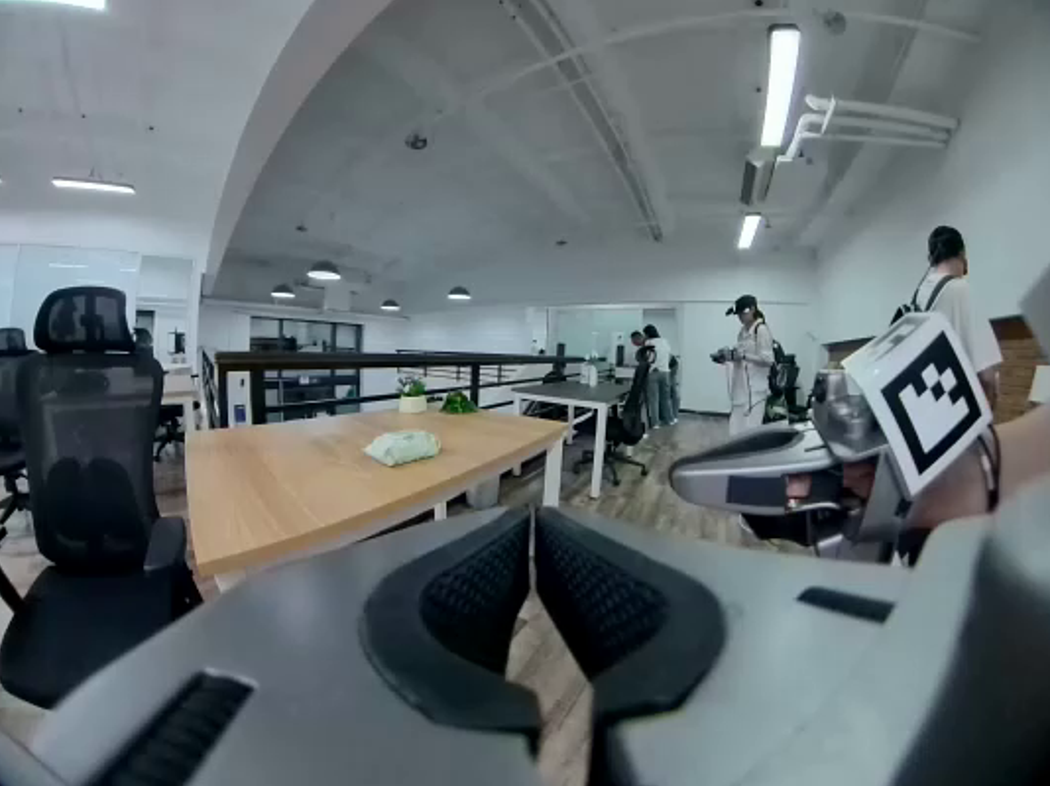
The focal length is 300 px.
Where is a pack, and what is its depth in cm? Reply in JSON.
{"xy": [404, 445], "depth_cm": 71.4}
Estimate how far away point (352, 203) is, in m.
3.905
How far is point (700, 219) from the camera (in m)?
4.366
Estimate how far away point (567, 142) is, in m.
3.016
